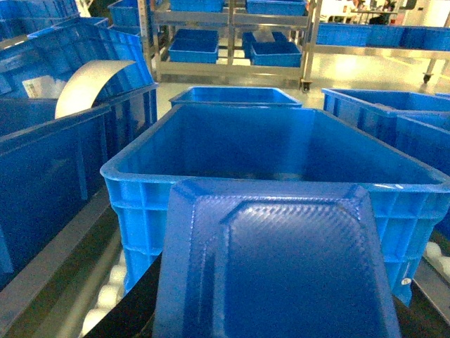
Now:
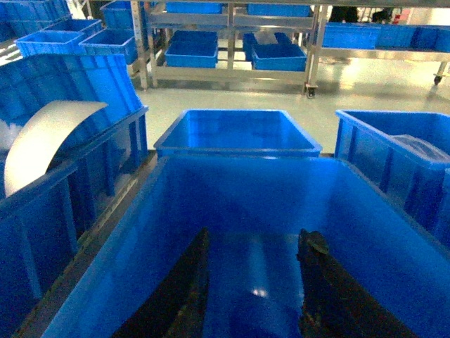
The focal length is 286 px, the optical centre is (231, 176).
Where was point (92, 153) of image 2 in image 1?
[119, 106]
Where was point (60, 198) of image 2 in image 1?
[99, 131]
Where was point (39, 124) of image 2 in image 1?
[83, 74]
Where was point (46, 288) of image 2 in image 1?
[90, 195]
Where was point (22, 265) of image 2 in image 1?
[77, 168]
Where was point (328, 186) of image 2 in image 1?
[308, 129]
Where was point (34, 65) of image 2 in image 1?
[78, 32]
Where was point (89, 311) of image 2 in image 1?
[144, 151]
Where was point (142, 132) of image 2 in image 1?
[153, 104]
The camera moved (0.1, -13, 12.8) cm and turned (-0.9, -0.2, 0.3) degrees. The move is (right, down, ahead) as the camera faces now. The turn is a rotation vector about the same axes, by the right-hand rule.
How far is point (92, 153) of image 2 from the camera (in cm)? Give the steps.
Same point in image 1: (119, 106)
Lens distortion: small
Corrected for the turn = (119, 106) rotated by (0.9, 0.2, -0.3) degrees = (119, 102)
Shift in y = 102 - 153 = -51 px
Pixels from centre = 102 - 176 = -74 px
Depth = (focal length × move down - pixels from centre × move ahead) / shift = (286 × (-13) - (-74) × 12.8) / (-51) = (-3718 - (-947.2)) / (-51) = -2770.8 / (-51) = 54.3 cm
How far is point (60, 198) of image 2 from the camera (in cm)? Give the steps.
Same point in image 1: (99, 131)
Lens distortion: small
Corrected for the turn = (99, 131) rotated by (0.9, 0.2, -0.3) degrees = (100, 127)
Shift in y = 127 - 198 = -71 px
Pixels from centre = 127 - 176 = -49 px
Depth = (focal length × move down - pixels from centre × move ahead) / shift = (286 × (-13) - (-49) × 12.8) / (-71) = (-3718 - (-627.2)) / (-71) = -3090.8 / (-71) = 43.5 cm
